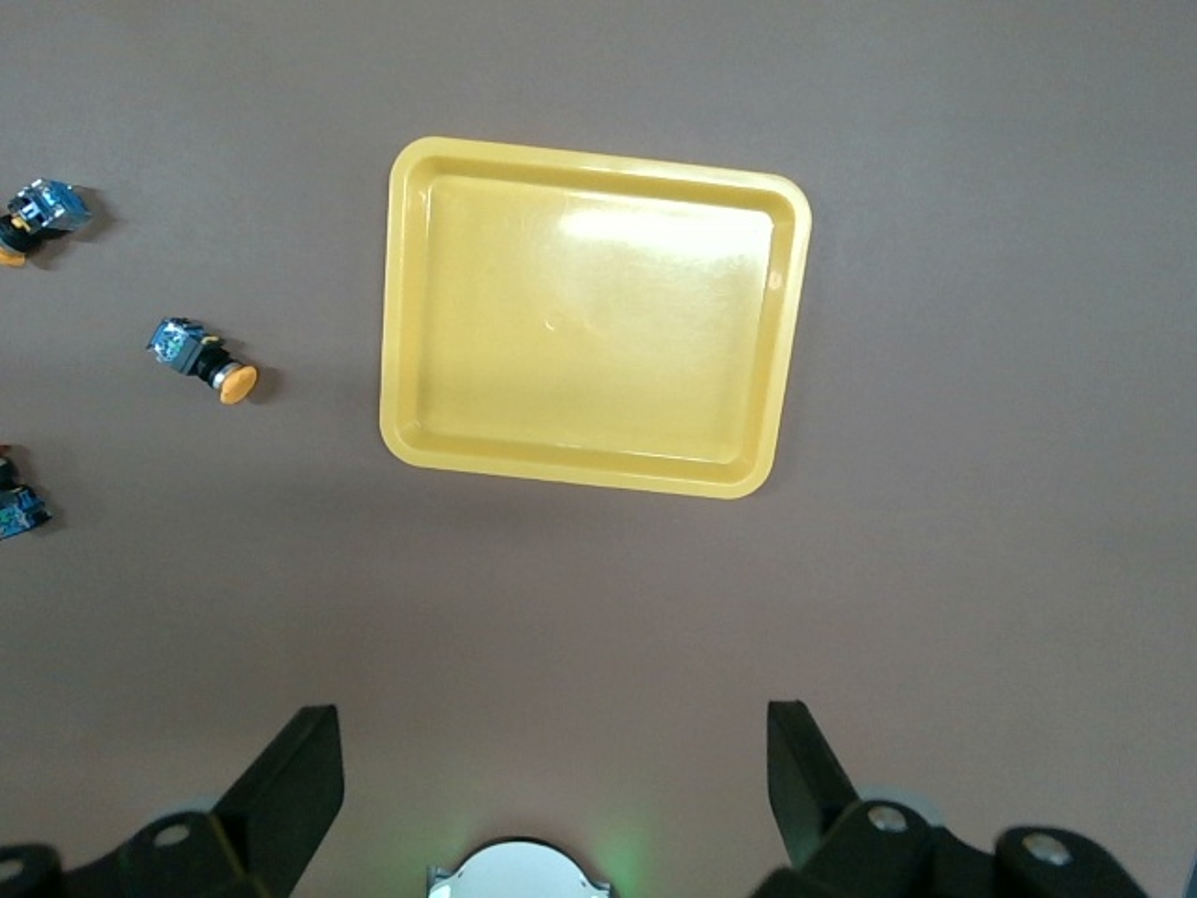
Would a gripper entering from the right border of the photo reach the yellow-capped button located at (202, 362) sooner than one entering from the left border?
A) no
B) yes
A)
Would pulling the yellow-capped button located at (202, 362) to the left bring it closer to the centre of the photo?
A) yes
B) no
B)
